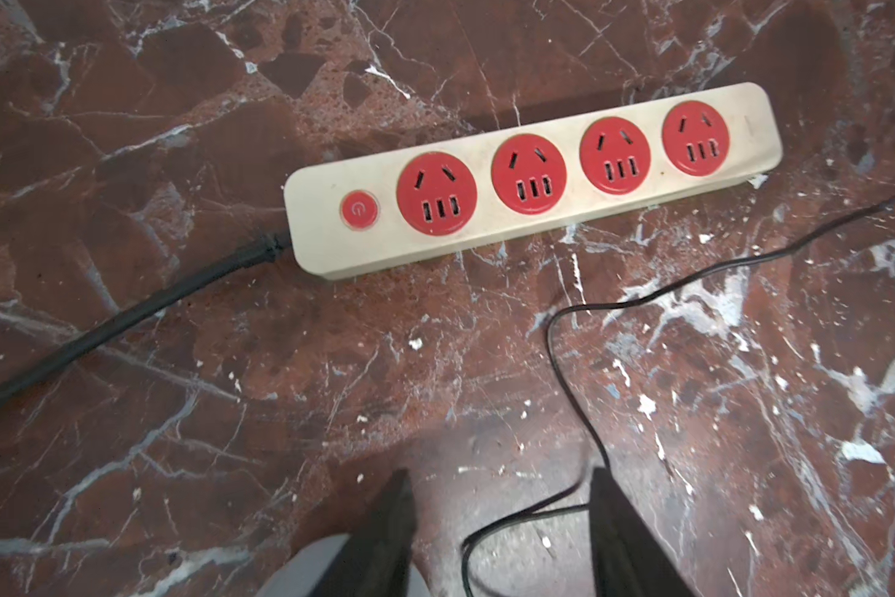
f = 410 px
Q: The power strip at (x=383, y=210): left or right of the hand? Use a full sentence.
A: In the photo, the power strip at (x=383, y=210) is found to the left of the gripper.
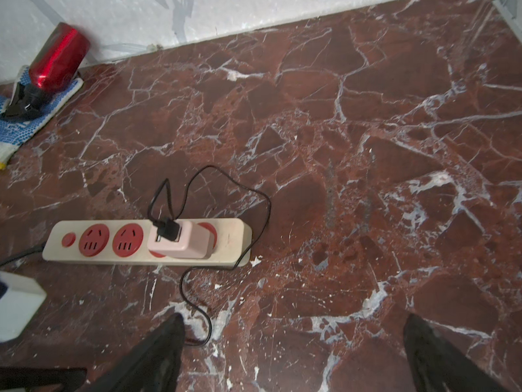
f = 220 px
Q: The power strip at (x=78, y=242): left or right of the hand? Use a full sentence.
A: In the photo, the power strip at (x=78, y=242) is found to the left of the gripper.
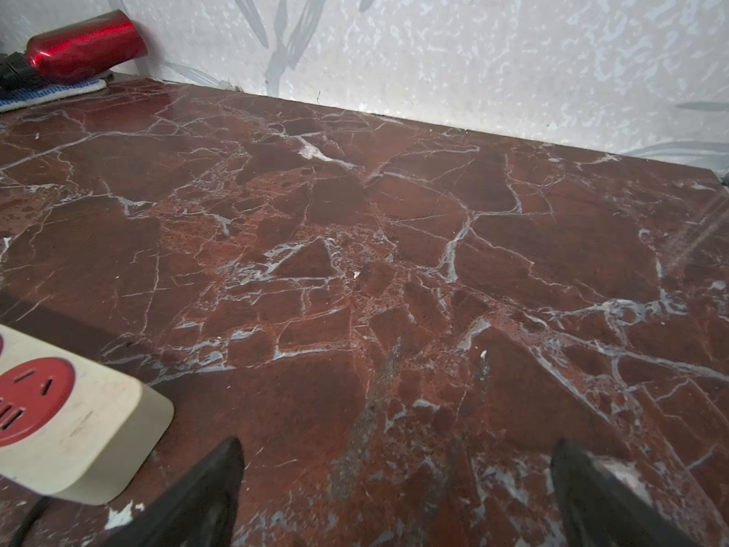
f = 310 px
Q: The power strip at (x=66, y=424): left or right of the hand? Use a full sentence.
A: In the photo, the power strip at (x=66, y=424) is found to the left of the gripper.
